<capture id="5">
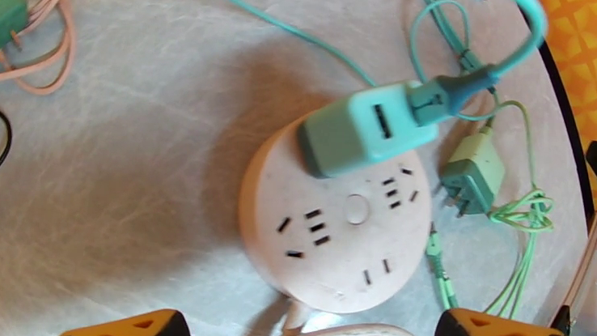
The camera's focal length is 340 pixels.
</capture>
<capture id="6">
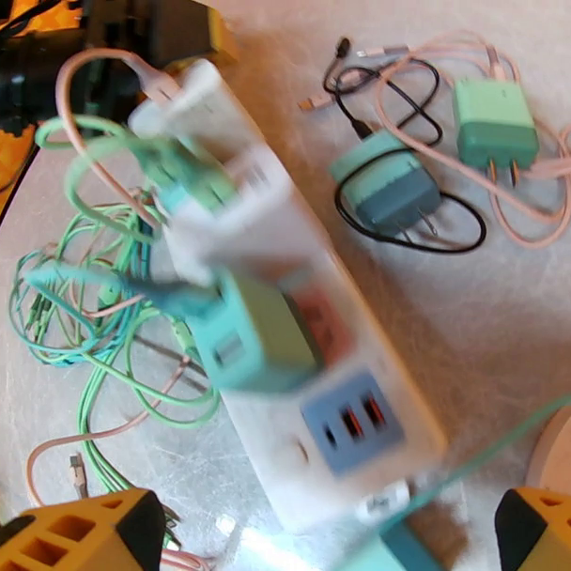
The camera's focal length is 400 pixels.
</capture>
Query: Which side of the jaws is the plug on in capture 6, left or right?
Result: Right.
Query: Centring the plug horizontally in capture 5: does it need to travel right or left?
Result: Left.
